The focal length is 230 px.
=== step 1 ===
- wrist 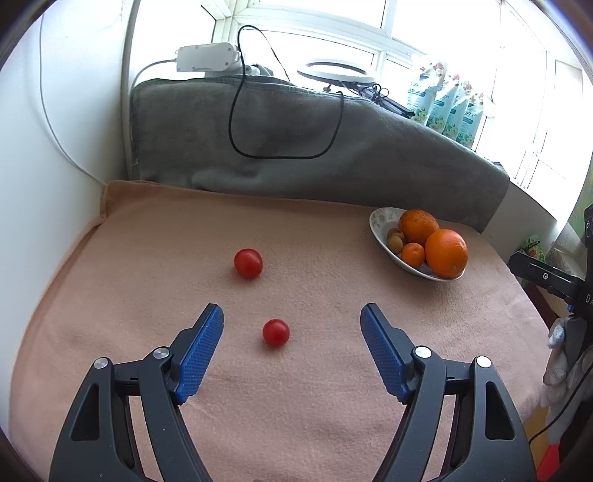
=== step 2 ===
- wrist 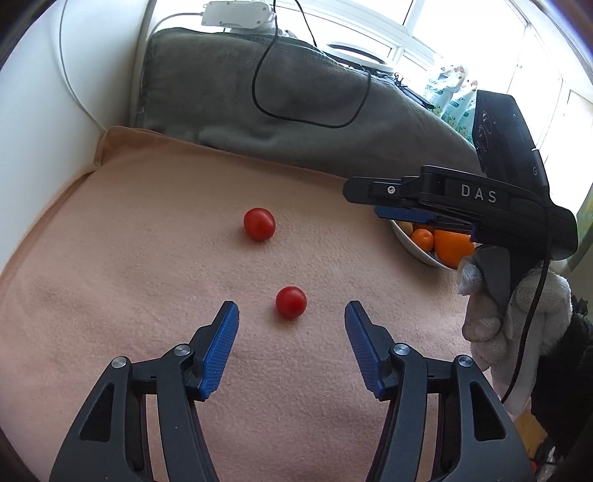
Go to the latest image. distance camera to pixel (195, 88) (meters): 0.248
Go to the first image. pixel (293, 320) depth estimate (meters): 0.213
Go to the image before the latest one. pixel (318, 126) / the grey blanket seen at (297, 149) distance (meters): 0.048
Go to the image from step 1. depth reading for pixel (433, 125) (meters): 0.463
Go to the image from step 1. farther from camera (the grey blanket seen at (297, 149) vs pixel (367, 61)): pixel (367, 61)
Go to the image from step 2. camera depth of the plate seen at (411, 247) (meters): 0.269
